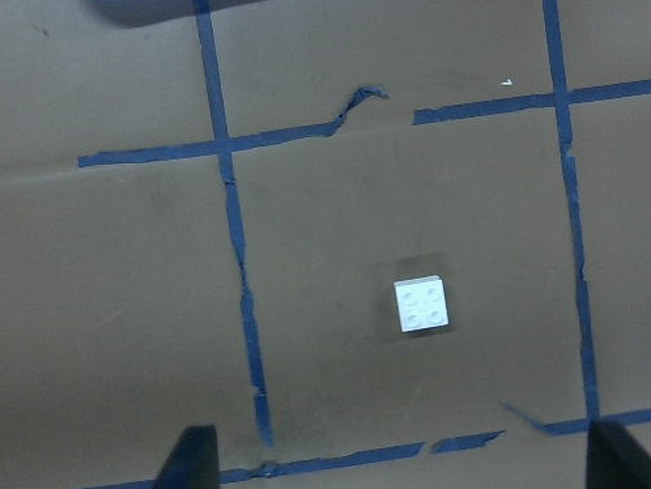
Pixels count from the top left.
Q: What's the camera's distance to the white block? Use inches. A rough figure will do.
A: About 16 in.
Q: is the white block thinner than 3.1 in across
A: Yes.
